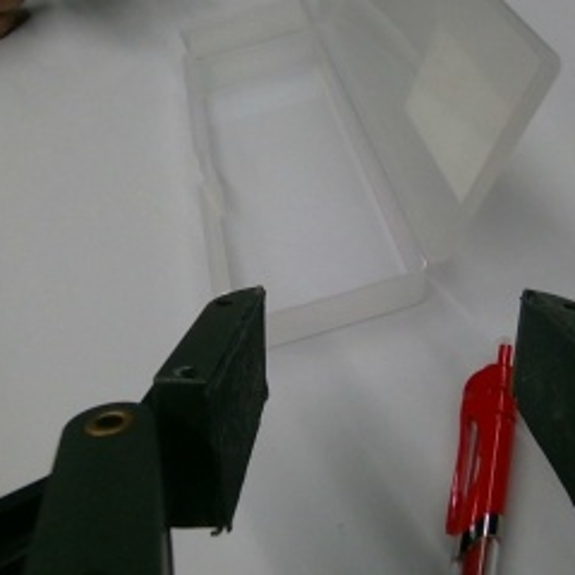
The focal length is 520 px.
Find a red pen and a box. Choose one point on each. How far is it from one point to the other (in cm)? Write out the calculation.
Red pen: pixel (475, 509), depth ≈ 13.6 cm
Box: pixel (367, 99), depth ≈ 24.7 cm
Difference across the image ≈ 15.0 cm
Depth difference = 24.7 - 13.6 = 11.1 cm
Total distance = √(difference across the image² + depth difference²) = √(15.0² + 11.1²) = 18.7 cm
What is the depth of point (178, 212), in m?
0.233
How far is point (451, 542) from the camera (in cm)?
14.1
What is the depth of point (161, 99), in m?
0.287
